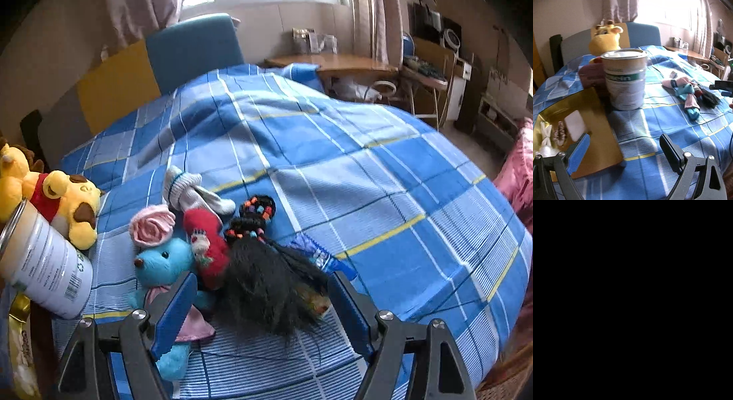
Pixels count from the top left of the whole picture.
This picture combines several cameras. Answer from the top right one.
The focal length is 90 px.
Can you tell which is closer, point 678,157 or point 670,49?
point 678,157

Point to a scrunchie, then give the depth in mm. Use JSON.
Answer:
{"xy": [559, 132], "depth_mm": 213}

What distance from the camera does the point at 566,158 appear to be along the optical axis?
0.052 m

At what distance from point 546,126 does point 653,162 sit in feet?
1.295

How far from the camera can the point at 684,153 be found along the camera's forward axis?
0.067 m

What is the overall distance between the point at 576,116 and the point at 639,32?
99.6 centimetres

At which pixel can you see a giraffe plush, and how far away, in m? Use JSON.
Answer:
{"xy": [606, 38], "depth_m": 0.243}

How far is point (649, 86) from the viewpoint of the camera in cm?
39.5

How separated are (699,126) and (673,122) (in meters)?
0.097

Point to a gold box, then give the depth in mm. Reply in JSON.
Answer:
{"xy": [588, 123], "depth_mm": 255}

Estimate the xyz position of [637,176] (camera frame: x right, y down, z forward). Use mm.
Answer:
(13, 157, 147)

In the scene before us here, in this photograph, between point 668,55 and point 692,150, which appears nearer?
point 692,150

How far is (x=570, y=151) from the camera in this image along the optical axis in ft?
0.203

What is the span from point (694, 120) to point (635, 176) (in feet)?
0.796

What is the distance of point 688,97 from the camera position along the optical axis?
293 millimetres

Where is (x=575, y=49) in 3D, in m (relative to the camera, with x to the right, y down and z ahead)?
(-0.589, -0.556, 0.751)

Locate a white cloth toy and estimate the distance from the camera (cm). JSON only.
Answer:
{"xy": [546, 135], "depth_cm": 18.7}

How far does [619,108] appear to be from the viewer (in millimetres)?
292

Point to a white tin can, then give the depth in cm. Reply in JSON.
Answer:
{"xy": [625, 80], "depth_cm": 22.6}

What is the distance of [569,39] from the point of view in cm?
69.6

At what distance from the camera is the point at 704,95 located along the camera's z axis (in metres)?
0.298

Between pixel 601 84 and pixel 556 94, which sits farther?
pixel 556 94
